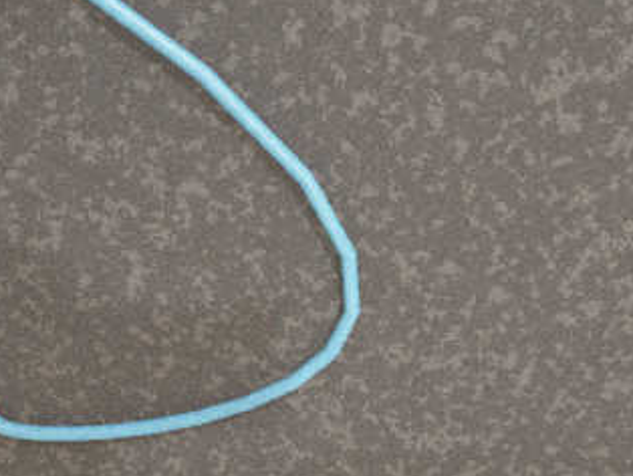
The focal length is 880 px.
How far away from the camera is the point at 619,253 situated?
0.187 metres

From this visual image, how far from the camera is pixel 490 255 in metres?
0.187

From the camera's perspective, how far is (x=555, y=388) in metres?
0.199

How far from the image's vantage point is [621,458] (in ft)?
0.676

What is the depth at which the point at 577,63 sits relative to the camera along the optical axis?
0.172 meters

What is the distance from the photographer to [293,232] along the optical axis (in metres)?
0.186

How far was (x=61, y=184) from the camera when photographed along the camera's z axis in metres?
0.183

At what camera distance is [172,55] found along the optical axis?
0.557 feet

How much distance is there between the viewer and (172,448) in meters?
0.207
